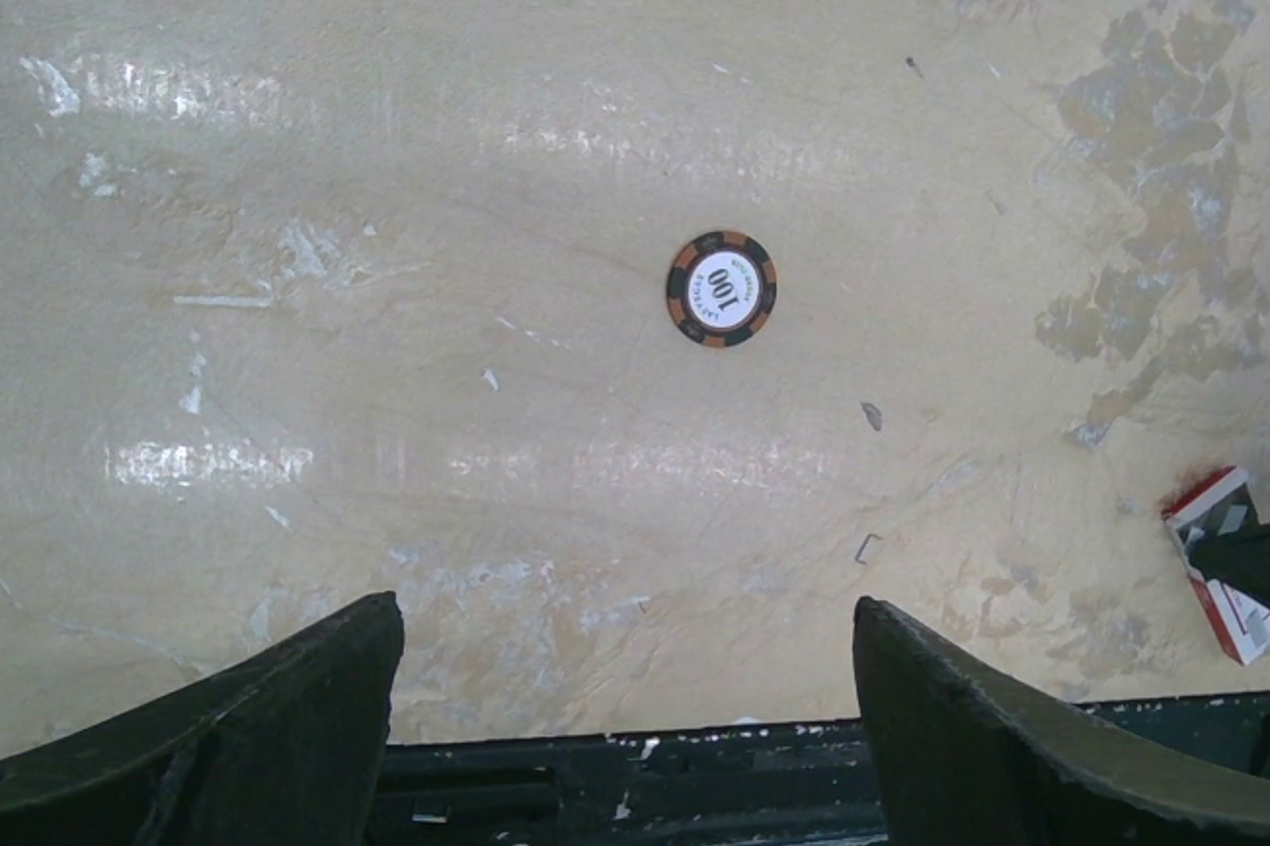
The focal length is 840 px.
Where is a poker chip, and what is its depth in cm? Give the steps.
Position in the image: (718, 283)
Edge pixels: (721, 230), (721, 346)
Span in the image = 346 − 230 = 116 px
Actual span ≈ 3.9 cm
Depth = focal length × actual span ÷ span in the image = 840 × 3.9 ÷ 116 = 28.2 cm
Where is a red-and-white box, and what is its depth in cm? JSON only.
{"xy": [1214, 511], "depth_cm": 39.9}
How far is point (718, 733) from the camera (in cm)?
35.7
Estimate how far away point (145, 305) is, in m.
0.241
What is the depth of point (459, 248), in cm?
26.1
